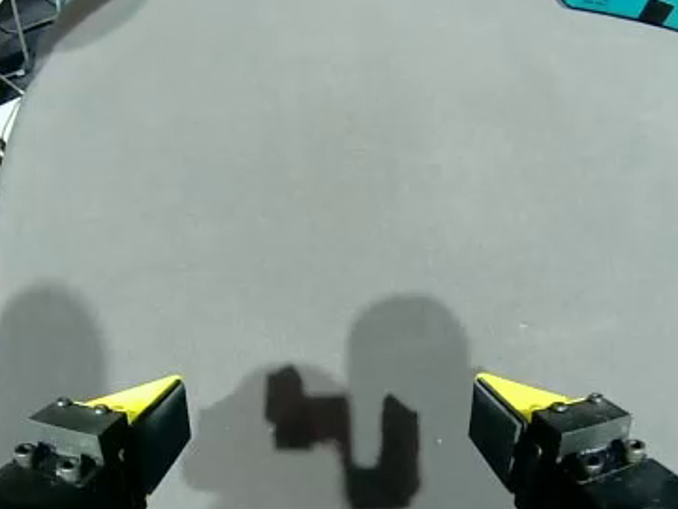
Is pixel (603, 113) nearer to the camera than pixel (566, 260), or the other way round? pixel (566, 260)
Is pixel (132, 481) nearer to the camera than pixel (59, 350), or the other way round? pixel (132, 481)
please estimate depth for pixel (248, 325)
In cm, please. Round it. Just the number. 23
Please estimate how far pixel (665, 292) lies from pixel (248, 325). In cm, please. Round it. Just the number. 31
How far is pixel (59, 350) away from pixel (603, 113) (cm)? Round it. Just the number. 49
